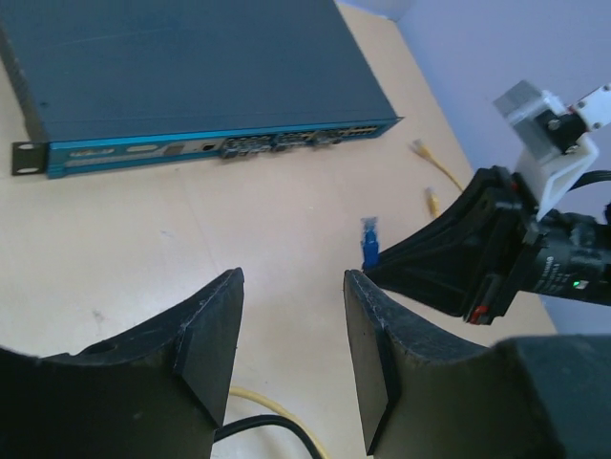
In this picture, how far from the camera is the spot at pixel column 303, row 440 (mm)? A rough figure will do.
270
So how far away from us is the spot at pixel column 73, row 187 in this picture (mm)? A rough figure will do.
284
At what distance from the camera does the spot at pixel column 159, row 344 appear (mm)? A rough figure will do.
75
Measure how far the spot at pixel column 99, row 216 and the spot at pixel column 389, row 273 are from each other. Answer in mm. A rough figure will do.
230
